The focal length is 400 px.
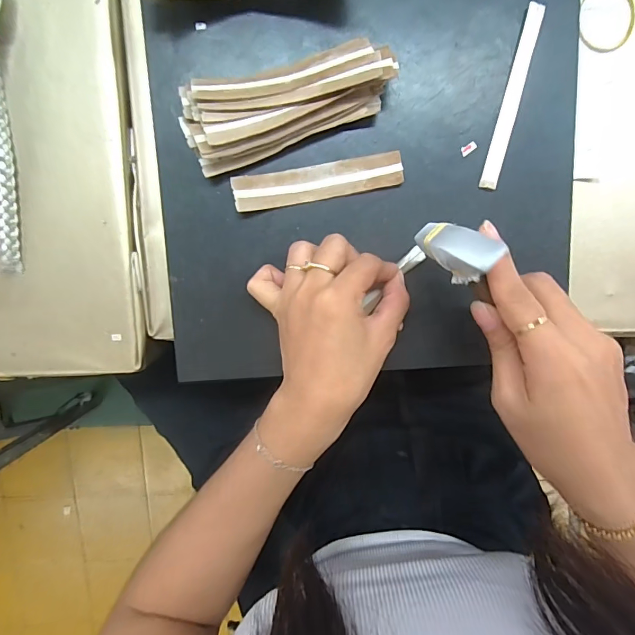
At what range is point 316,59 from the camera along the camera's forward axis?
26.5 cm

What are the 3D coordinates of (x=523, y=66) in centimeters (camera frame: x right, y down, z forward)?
(14.4, -17.5, 26.8)

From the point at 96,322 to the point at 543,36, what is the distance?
1.280 ft

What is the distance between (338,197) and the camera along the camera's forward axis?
0.29 m

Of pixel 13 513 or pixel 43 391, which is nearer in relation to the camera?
pixel 43 391

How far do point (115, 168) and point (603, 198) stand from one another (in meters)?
0.38

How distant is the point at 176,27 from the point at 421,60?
0.17 m

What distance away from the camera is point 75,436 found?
3.749 feet

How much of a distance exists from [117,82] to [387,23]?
203 mm

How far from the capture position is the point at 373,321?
0.853ft

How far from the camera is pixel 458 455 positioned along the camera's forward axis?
0.40 meters

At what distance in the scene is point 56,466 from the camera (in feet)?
3.82

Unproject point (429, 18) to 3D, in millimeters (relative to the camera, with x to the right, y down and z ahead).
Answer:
(77, -205, 267)

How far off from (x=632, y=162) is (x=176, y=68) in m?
0.34

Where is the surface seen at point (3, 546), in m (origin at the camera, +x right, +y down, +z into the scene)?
(-0.912, 0.665, 1.249)

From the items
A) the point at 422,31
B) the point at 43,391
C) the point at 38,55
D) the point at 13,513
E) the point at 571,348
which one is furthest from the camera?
the point at 13,513

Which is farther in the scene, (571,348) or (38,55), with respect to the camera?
(38,55)

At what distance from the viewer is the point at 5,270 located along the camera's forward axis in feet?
1.06

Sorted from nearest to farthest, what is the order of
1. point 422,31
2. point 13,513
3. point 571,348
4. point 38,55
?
point 571,348
point 422,31
point 38,55
point 13,513

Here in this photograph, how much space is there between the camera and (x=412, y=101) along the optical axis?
0.28 m

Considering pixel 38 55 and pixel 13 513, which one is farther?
pixel 13 513

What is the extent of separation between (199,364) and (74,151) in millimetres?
188

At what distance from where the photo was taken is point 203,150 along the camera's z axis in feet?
0.88
